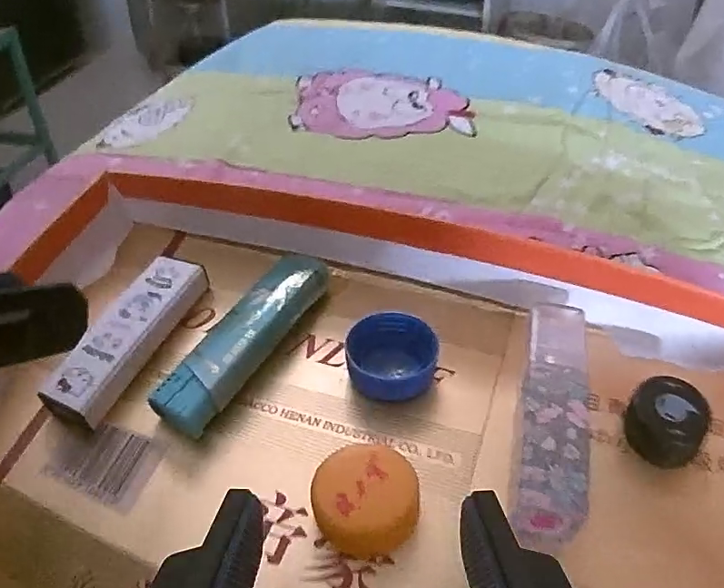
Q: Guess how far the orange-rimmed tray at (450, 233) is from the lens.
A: 19.8 centimetres
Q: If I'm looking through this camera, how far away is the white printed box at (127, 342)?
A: 18.5 centimetres
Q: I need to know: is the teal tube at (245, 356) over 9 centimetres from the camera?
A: yes
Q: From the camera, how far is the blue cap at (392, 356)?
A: 18.6 centimetres
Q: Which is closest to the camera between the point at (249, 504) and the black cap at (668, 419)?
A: the point at (249, 504)
